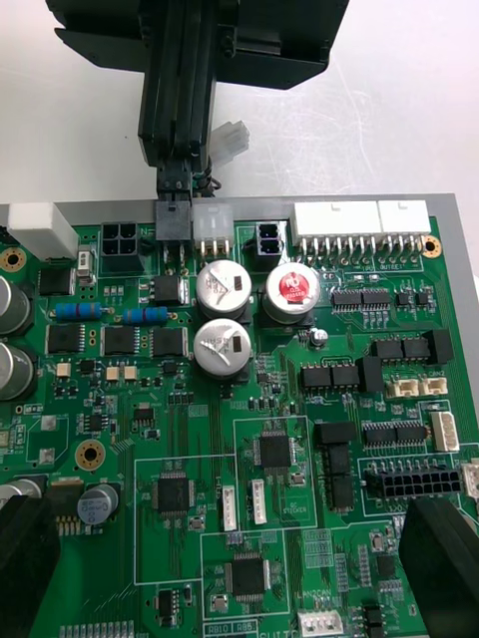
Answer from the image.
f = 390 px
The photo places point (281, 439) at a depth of 5 inches.
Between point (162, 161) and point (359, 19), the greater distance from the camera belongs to point (359, 19).
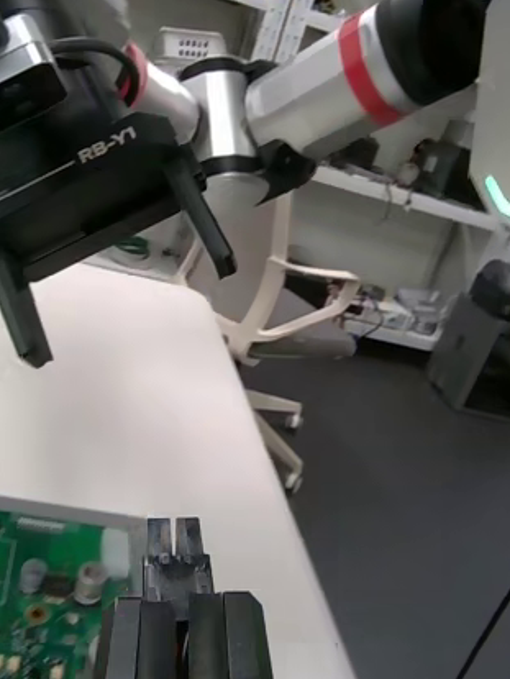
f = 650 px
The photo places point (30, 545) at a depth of 11 inches.
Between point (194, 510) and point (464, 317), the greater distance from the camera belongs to point (464, 317).
